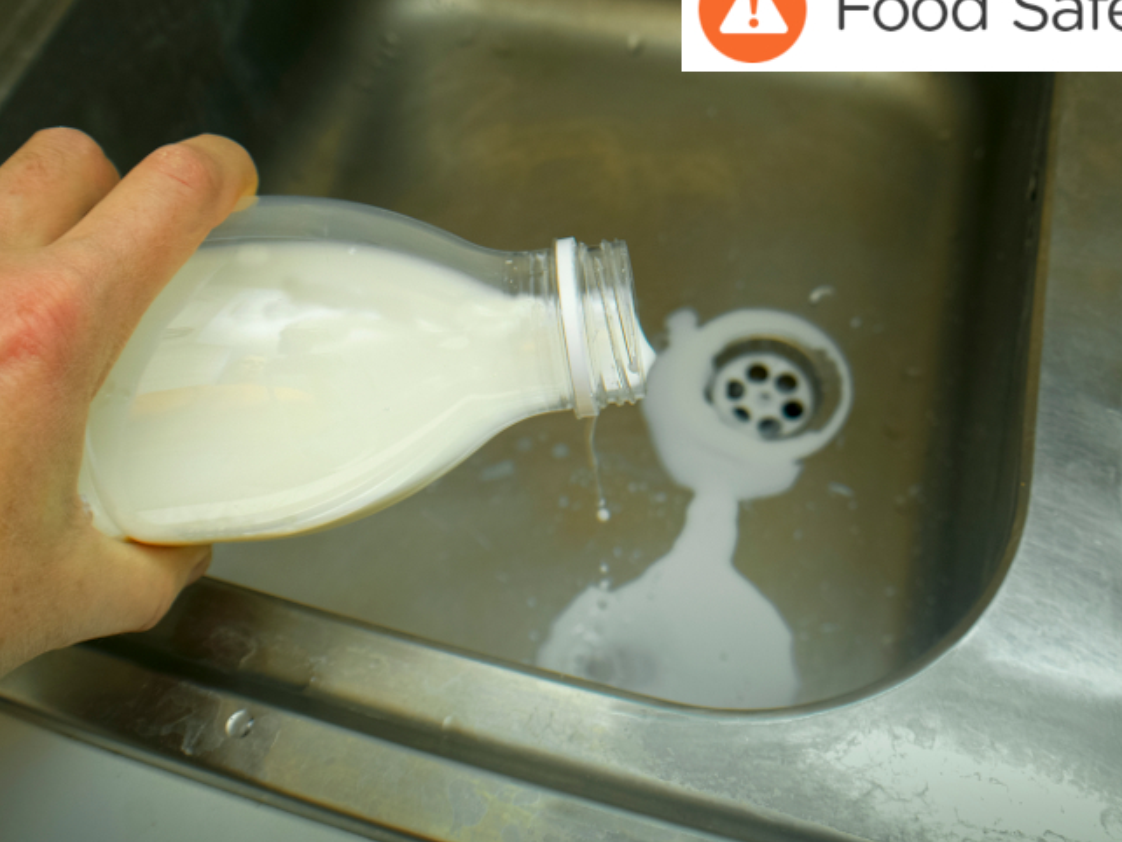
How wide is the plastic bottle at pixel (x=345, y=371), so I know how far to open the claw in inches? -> Approx. 3.0 in
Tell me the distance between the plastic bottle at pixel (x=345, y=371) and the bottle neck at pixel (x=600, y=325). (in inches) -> Approx. 2.4 in
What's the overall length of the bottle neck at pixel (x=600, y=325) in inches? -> Approx. 1.5 in
